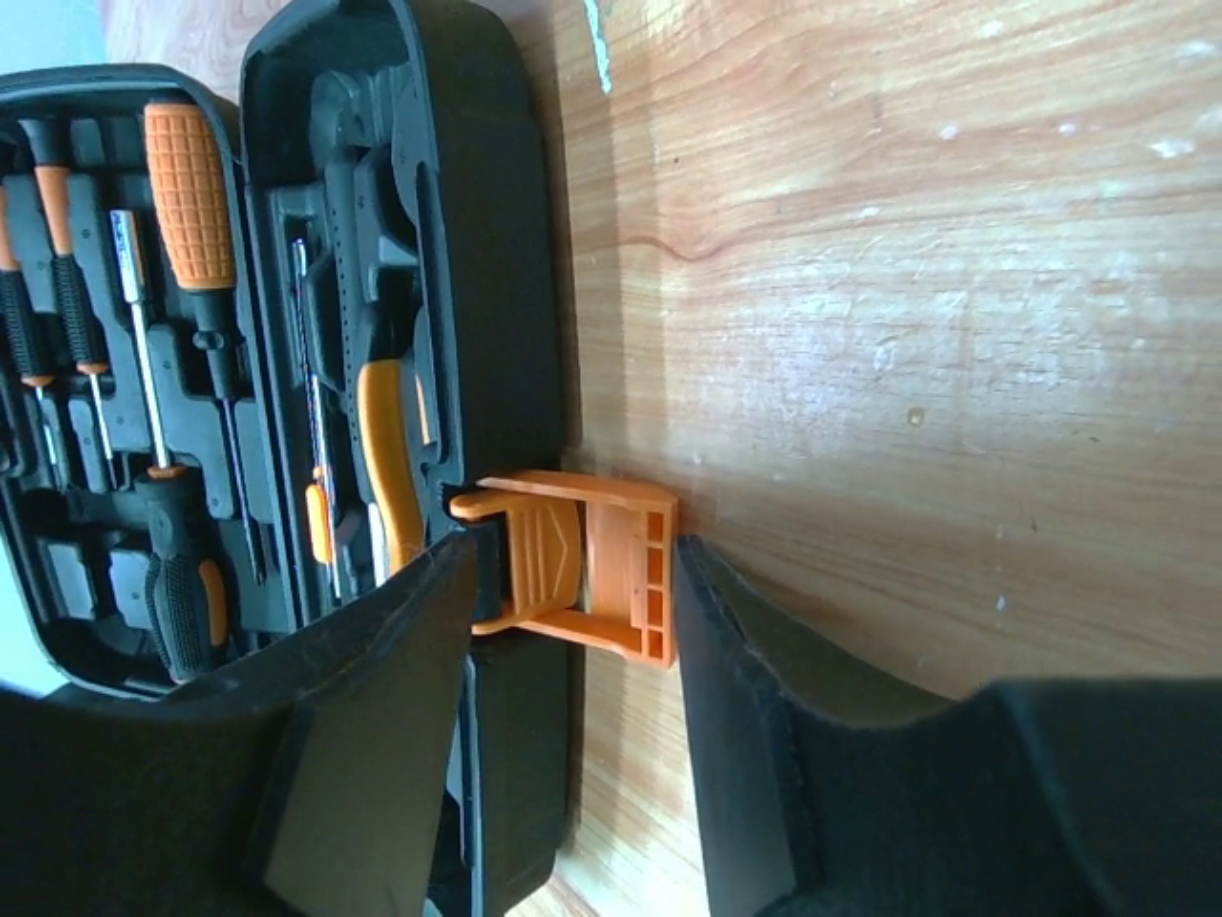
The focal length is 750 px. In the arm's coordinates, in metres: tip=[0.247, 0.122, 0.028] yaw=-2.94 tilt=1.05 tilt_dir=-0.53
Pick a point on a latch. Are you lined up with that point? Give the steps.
Latch: at (594, 572)
Spot straight below the gripper: (613, 540)
Gap right in the picture ≈ -0.005 m
Gap up in the picture ≈ -0.008 m
Picture right, in the arm's axes = (cos(yaw), sin(yaw)) = (cos(-2.94), sin(-2.94)) = (-0.980, -0.200)
Picture up, in the arm's axes = (-sin(yaw), cos(yaw)) = (0.200, -0.980)
Move = gap right × picture right + gap up × picture up = -0.005 × (-0.980, -0.200) + (-0.008) × (0.200, -0.980) = (0.003, 0.009) m
Goal = tip + move = (0.247, 0.122) + (0.003, 0.009) = (0.250, 0.131) m
Length of the move = √(0.003² + 0.009²) = 0.009 m
Lined up (within 0.02 m)? 0.009 < 0.02, so yes
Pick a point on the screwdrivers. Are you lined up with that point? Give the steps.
Screwdrivers: at (186, 184)
Spot straight below the gripper: (613, 540)
Gap right in the picture ≈ -0.145 m
Gap up in the picture ≈ 0.080 m
Picture right, in the arm's axes = (cos(yaw), sin(yaw)) = (cos(-2.94), sin(-2.94)) = (-0.980, -0.200)
Picture up, in the arm's axes = (-sin(yaw), cos(yaw)) = (0.200, -0.980)
Move = gap right × picture right + gap up × picture up = -0.145 × (-0.980, -0.200) + 0.080 × (0.200, -0.980) = (0.158, -0.049) m
Goal = tip + move = (0.247, 0.122) + (0.158, -0.049) = (0.405, 0.073) m
Length of the move = √(0.158² + (-0.049)²) = 0.165 m
Lined up (within 0.02 m)? 0.165 ≥ 0.02, so no
